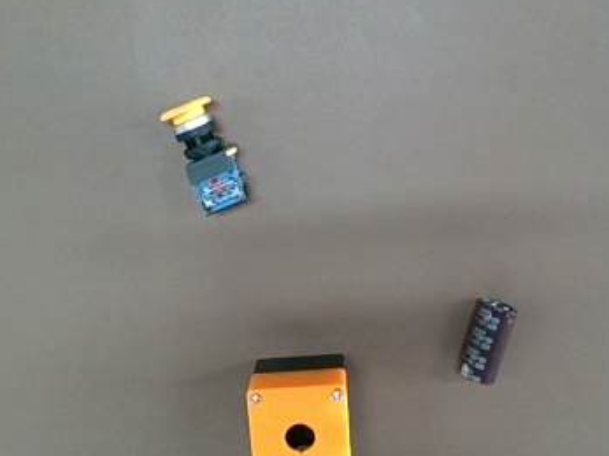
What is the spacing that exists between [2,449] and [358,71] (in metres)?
0.420

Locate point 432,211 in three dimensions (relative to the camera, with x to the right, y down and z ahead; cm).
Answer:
(9.9, -1.3, 51.7)

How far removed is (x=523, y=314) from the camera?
530 mm

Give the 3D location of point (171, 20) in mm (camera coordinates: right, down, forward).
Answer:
(-95, -150, 499)

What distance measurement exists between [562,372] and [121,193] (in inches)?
14.83

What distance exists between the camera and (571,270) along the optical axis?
20.54 inches

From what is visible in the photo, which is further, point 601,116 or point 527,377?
point 527,377

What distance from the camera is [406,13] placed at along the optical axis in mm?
490

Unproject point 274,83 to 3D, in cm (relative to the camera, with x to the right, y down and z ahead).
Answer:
(-2.1, -10.6, 50.4)

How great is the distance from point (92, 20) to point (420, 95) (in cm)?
24.4

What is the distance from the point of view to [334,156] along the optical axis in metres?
0.512

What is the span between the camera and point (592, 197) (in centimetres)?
50.9

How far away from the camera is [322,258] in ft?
1.733

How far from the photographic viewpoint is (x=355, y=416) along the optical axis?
55.3 cm

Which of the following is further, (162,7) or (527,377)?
(527,377)

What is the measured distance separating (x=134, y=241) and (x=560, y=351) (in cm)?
34.9

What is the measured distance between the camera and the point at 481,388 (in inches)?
21.41

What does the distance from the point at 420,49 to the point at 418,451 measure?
12.73 inches

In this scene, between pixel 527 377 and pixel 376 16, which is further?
pixel 527 377

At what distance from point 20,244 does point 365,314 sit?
10.71 inches

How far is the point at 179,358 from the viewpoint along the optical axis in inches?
21.62
